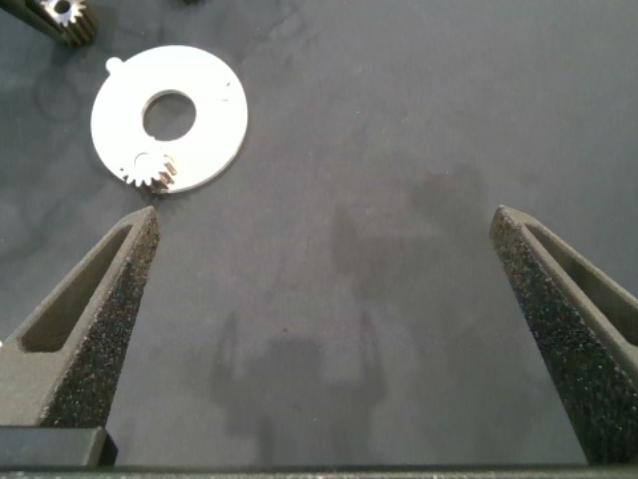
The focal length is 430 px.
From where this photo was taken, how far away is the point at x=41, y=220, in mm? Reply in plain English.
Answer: About 353 millimetres.
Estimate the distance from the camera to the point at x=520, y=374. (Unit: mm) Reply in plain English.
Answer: 342 millimetres from the camera.
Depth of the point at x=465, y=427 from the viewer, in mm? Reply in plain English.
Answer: Maybe 332 millimetres.
